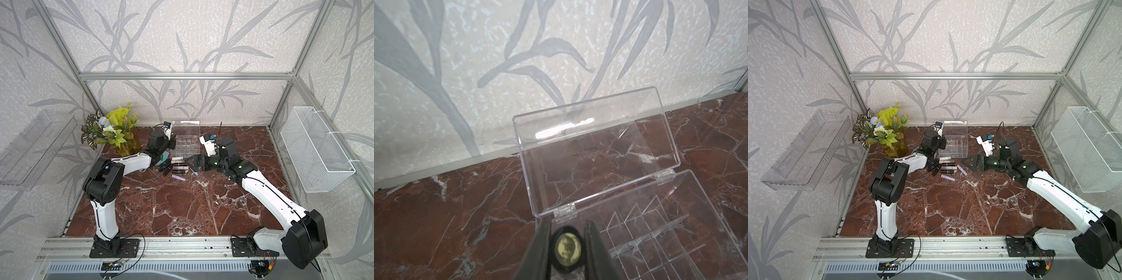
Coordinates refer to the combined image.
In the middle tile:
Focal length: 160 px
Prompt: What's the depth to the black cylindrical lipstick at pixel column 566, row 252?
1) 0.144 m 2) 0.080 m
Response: 2

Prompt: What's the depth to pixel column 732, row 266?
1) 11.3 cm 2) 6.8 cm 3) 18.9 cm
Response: 3

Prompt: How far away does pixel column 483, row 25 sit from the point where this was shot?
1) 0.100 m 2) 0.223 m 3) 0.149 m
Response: 2

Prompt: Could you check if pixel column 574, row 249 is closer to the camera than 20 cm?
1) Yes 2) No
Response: 1

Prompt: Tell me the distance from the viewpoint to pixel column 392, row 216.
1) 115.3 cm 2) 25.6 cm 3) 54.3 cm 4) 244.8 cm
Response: 2

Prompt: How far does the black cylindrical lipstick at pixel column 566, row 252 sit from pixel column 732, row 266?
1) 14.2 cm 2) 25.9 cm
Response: 2

